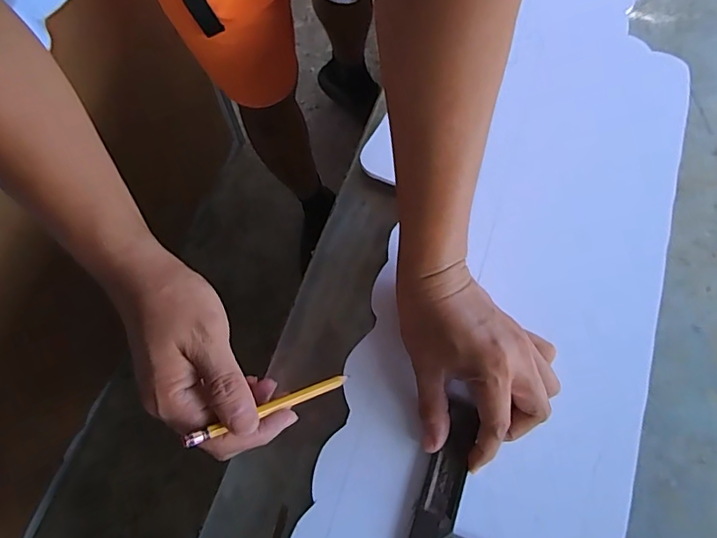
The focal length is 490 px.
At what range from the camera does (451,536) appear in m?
0.34

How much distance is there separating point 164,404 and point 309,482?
5.64 inches

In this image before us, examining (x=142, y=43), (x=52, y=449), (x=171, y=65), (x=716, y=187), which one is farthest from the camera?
(x=52, y=449)

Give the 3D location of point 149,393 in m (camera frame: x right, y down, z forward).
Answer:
(-0.121, 0.073, 0.286)

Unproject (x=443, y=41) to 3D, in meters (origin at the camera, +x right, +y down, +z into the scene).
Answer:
(0.048, -0.129, 0.278)

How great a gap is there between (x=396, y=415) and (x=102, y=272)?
0.23 meters

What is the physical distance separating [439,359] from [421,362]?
0.02m

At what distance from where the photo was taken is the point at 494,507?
0.36 meters

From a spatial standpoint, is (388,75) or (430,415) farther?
(430,415)

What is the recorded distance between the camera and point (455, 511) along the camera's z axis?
1.146ft

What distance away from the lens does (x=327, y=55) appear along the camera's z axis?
147.3 cm

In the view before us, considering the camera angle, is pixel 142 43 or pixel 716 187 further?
pixel 142 43

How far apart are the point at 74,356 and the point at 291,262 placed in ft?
1.66

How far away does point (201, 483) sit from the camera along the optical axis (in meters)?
1.08

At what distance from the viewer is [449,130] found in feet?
1.00

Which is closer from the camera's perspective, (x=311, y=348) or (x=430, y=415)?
(x=430, y=415)

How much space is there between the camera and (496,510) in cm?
35.5

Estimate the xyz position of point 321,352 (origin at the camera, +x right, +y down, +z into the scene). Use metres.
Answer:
(-0.031, 0.068, 0.405)

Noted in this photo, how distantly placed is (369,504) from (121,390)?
0.92m

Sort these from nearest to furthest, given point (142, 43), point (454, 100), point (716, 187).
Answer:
point (454, 100)
point (716, 187)
point (142, 43)

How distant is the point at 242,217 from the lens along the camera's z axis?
48.63 inches

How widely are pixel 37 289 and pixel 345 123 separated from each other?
2.832 feet

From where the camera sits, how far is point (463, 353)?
0.33 meters
